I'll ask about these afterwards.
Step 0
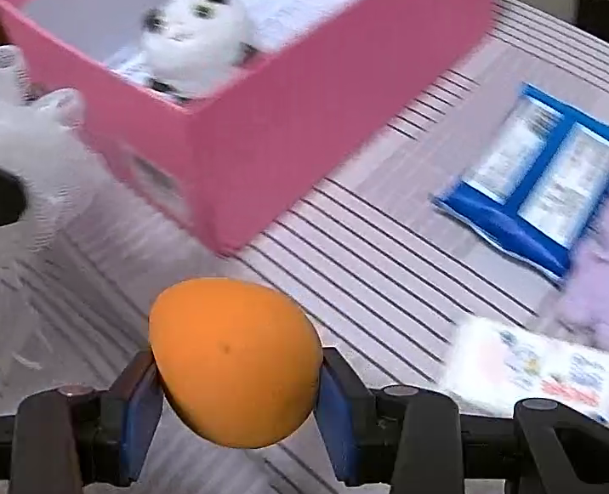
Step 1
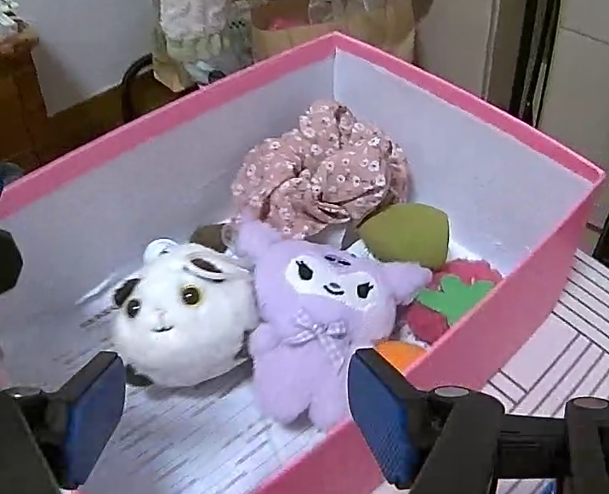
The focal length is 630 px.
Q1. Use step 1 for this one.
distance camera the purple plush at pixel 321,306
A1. 312mm

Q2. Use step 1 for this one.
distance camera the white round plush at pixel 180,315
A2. 295mm

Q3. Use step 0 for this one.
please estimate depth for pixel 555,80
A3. 424mm

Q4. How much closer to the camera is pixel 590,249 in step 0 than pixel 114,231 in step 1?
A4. 56mm

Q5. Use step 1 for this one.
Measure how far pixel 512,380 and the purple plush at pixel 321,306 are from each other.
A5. 128mm

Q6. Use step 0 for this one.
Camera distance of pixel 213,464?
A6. 277mm

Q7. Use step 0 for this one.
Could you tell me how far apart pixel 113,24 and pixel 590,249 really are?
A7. 358mm

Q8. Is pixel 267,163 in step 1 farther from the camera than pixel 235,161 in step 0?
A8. yes

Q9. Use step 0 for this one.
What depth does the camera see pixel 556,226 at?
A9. 329mm

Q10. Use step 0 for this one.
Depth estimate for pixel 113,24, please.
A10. 435mm

